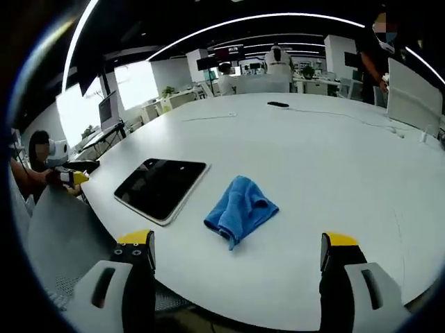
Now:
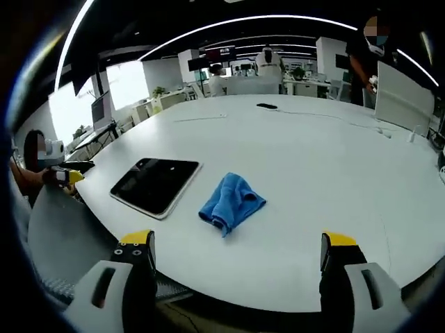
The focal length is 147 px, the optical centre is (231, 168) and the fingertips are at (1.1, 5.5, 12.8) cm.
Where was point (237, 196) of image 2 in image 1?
[246, 202]
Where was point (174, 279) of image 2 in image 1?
[175, 292]
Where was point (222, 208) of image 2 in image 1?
[230, 216]
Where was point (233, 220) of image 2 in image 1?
[242, 230]
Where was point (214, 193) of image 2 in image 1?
[221, 199]
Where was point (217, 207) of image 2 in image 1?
[225, 215]
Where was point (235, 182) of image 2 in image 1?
[245, 186]
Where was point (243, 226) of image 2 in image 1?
[253, 237]
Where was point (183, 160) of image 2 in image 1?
[191, 161]
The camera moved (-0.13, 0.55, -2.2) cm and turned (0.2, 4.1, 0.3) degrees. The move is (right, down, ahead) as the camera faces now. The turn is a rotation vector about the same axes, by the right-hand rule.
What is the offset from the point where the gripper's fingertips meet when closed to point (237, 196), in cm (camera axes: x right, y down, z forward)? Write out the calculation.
In image 1: (246, 202)
Lens distortion: small
Corrected for the turn = (246, 202) rotated by (-0.2, -4.1, -0.3) degrees = (236, 202)
Parallax in y = 202 - 196 = 6 px, too small to triangulate
Depth ≈ 22.4 cm
Right of the camera = (x - centre x) * depth / focal length = (237 - 231) * 22.4 / 147 = 0.9 cm
Down from the camera = (y - centre y) * depth / focal length = (196 - 168) * 22.4 / 147 = 4.3 cm
Offset = (right, down, depth) - fingertips = (0.9, 4.3, 22.4) - (1.1, 5.5, 12.8) = (-0.2, -1.2, 9.6) cm
Would closing now pinch that exact spot? no
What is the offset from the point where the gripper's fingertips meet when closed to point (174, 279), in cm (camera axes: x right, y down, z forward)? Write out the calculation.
In image 1: (175, 292)
Lens distortion: too large to triangulate
Depth ≈ 13.5 cm
Right of the camera ≈ -7.2 cm
Down from the camera ≈ 14.2 cm
Offset = (right, down, depth) - fingertips = (-7.2, 14.2, 13.5) - (1.1, 5.5, 12.8) = (-8.3, 8.7, 0.7) cm
Would closing now pinch that exact spot? no
